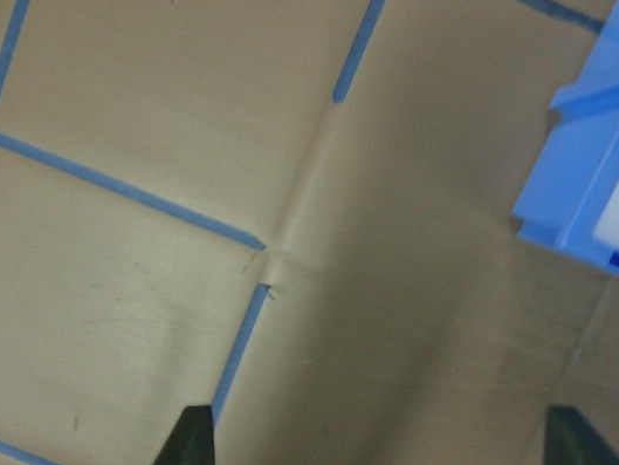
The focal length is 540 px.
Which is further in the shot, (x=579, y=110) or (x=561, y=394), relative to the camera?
(x=561, y=394)

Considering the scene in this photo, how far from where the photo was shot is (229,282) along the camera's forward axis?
0.410 m

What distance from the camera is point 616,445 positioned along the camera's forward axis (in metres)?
0.399

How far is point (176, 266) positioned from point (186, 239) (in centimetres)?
2.2

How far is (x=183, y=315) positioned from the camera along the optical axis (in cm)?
41.6

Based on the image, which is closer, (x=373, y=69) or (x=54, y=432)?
(x=373, y=69)

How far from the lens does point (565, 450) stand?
4.88 inches

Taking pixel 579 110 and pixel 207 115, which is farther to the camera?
pixel 207 115

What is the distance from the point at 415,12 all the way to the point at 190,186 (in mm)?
203

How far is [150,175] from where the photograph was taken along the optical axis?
1.332 feet

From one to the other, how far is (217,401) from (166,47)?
267 mm

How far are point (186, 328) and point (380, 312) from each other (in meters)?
0.149

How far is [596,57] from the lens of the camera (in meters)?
0.361

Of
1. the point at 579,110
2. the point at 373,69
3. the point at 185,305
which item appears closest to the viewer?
the point at 579,110

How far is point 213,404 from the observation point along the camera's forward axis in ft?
1.387

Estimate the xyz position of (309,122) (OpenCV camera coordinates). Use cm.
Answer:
(0.0, -7.9, 39.2)

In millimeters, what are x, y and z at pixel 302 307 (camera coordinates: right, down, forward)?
(-5, 57, 408)

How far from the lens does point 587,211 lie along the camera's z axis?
0.286 m

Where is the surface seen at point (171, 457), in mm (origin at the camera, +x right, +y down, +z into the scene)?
(-30, 48, 116)

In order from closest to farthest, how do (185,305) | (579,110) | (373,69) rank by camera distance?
(579,110) < (373,69) < (185,305)

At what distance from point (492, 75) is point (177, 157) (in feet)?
0.764

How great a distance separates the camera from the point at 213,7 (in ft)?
1.274

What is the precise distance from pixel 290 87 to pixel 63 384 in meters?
0.291
